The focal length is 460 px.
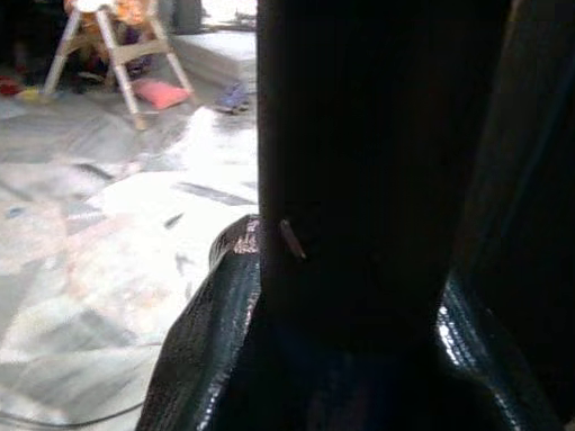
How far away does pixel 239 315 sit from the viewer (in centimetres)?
6.1

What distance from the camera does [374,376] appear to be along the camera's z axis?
6.2 centimetres

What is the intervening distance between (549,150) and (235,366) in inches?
27.99

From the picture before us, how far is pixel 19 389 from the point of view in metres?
0.95

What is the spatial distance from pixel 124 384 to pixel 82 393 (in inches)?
3.27

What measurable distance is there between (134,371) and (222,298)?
3.479ft

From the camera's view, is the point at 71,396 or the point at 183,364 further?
the point at 71,396

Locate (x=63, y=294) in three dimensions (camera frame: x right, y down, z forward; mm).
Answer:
(-591, 207, 1198)

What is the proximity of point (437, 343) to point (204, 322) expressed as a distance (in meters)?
0.03

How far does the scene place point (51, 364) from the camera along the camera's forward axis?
3.311 feet

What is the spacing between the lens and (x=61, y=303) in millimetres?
1170

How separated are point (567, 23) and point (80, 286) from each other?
3.945 feet

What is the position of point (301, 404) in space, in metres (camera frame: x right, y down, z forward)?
(0.002, 0.027, 0.065)

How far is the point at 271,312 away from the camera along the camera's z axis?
0.06 m

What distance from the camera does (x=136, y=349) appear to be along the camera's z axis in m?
1.07

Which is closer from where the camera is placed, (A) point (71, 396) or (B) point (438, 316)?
(B) point (438, 316)

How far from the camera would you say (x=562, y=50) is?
22.50 inches

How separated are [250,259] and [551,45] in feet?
2.09

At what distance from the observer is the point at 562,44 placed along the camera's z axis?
1.864 ft

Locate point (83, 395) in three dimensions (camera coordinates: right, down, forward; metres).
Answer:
(-0.427, 0.377, 0.953)
